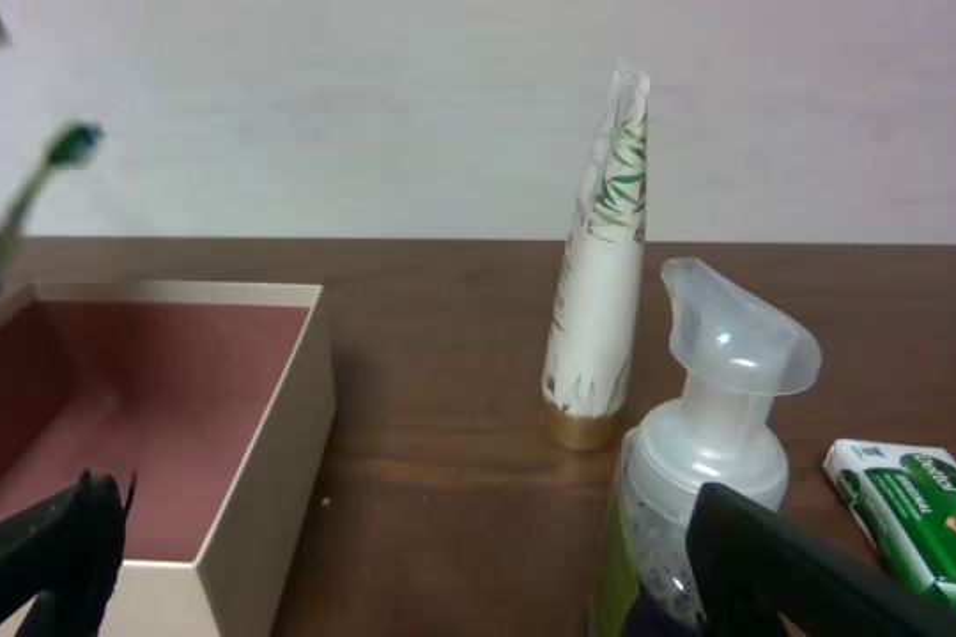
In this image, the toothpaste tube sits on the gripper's right.
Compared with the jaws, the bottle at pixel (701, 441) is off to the right.
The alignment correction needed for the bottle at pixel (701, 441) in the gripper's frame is 84 millimetres right and 28 millimetres down.
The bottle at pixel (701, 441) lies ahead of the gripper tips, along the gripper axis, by 60 millimetres.
